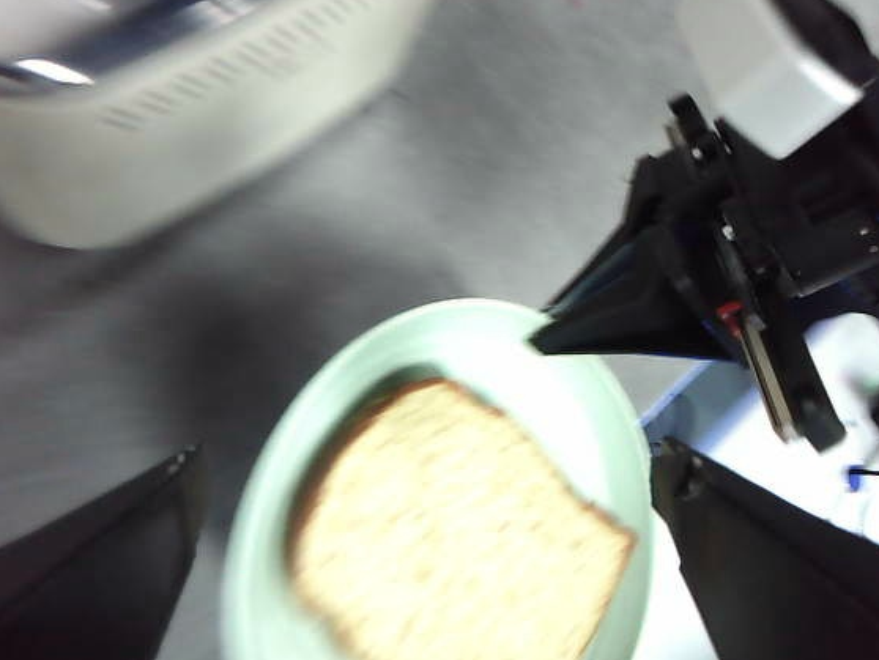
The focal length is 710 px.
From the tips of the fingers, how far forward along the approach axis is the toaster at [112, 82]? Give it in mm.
127 mm.
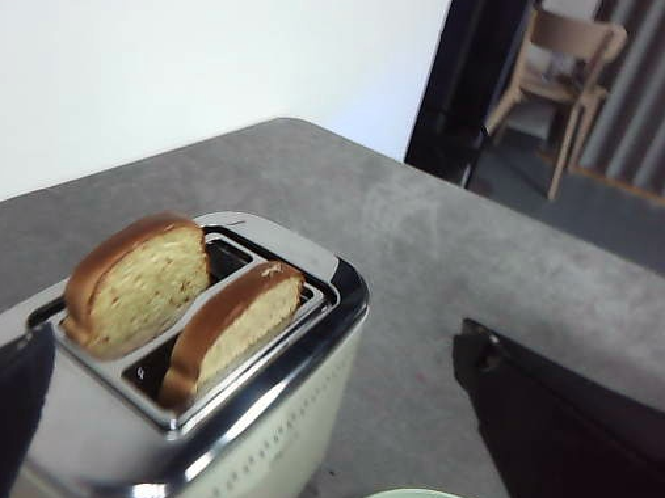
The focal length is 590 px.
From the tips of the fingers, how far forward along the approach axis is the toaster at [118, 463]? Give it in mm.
114 mm.
